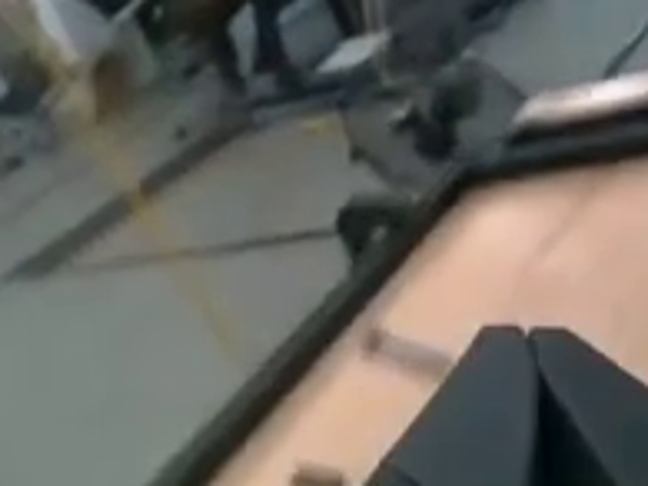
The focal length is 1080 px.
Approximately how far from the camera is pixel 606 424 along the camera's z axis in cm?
8.1

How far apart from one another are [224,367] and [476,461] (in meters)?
2.87

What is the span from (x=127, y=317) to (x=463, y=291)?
2.98m

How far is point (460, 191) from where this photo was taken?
878mm

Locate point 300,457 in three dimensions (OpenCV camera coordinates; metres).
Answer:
(-0.012, 0.123, 0.634)

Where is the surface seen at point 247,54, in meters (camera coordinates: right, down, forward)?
(-0.360, -0.910, 5.216)

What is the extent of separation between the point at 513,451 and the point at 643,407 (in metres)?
0.01

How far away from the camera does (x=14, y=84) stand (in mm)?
5194

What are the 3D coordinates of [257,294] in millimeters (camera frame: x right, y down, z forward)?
(-193, 151, 3287)

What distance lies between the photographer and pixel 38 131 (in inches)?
205.81

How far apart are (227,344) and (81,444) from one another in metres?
0.46

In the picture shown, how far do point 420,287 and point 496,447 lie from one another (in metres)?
0.69

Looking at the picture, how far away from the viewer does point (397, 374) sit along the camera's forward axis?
2.185 ft

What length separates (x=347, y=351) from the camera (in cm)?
72.6

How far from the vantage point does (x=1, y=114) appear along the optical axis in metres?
5.21

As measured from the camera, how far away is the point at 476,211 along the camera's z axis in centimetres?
83.8

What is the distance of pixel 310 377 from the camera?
0.71 meters
